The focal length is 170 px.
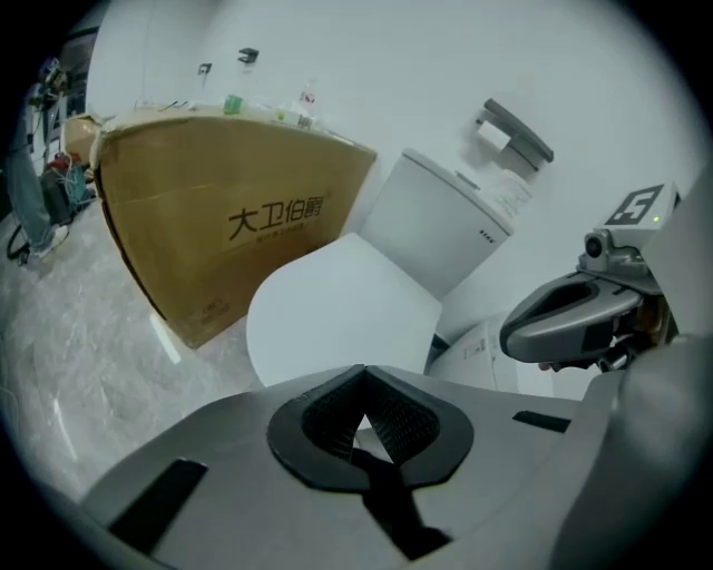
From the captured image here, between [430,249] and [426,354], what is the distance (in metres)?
0.276

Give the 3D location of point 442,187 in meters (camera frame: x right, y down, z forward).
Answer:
(0.203, -0.239, 0.358)

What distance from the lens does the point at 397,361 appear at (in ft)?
1.001

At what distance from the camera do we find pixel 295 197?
0.439 m

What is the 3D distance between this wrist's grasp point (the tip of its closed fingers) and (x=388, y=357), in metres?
0.217

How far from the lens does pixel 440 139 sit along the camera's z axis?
1.577ft

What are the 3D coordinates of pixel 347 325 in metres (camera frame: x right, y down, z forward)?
(-0.026, 0.078, 0.312)

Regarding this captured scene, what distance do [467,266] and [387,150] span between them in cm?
56.6

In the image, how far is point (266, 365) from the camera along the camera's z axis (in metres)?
0.211

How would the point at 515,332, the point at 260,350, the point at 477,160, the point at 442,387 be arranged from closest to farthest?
1. the point at 442,387
2. the point at 515,332
3. the point at 260,350
4. the point at 477,160

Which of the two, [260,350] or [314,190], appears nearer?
[260,350]

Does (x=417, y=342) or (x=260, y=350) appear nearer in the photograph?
(x=260, y=350)

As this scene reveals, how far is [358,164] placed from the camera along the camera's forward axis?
0.555 metres

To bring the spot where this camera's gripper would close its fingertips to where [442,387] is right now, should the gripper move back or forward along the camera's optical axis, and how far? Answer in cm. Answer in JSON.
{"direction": "back", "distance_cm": 4.4}

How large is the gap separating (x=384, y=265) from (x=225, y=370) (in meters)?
0.619

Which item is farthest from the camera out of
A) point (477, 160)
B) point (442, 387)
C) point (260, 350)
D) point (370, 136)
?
point (370, 136)

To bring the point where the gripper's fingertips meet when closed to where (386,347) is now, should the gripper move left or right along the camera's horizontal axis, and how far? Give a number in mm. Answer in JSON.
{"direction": "right", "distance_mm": 42}

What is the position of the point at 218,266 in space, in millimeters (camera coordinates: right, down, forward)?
(-361, -45, 353)

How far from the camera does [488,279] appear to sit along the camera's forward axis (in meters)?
0.637

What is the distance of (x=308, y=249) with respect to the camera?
0.692 meters

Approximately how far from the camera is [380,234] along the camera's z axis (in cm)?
49.6

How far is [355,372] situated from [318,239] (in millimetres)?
683

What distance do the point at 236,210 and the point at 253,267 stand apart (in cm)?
21.1

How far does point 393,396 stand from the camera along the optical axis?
76mm

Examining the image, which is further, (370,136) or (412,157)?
(370,136)

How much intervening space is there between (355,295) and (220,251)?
1.131ft

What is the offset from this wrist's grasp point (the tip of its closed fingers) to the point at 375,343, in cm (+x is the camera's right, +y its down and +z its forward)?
(2.2, 6.1, 20.4)
